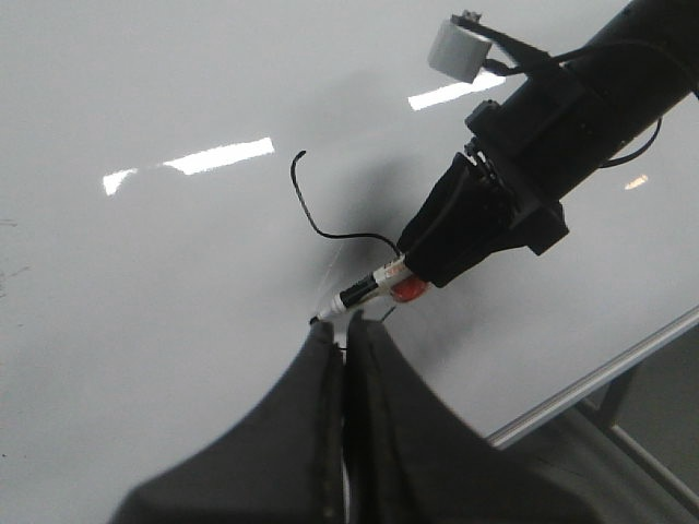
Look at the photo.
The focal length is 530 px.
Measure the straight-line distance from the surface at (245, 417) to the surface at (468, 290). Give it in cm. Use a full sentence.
The straight-line distance between the surface at (245, 417) and the surface at (468, 290) is 36.6 centimetres.
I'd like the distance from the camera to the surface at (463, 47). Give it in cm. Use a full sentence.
From where the picture was taken, the surface at (463, 47) is about 27.3 centimetres away.
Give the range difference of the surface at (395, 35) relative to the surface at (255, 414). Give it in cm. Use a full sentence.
Taking the surface at (255, 414) as the reference, the surface at (395, 35) is farther away by 31.7 centimetres.
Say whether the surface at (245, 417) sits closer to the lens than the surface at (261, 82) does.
yes
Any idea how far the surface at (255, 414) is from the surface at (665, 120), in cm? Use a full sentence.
The straight-line distance between the surface at (255, 414) and the surface at (665, 120) is 56.5 centimetres.
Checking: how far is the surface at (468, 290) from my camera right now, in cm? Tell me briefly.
The depth of the surface at (468, 290) is 43.1 centimetres.
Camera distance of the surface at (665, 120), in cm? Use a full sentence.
The range from the camera to the surface at (665, 120) is 52.6 centimetres.
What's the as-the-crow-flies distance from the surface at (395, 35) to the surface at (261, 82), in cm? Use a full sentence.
Between the surface at (395, 35) and the surface at (261, 82), the distance is 11.3 centimetres.
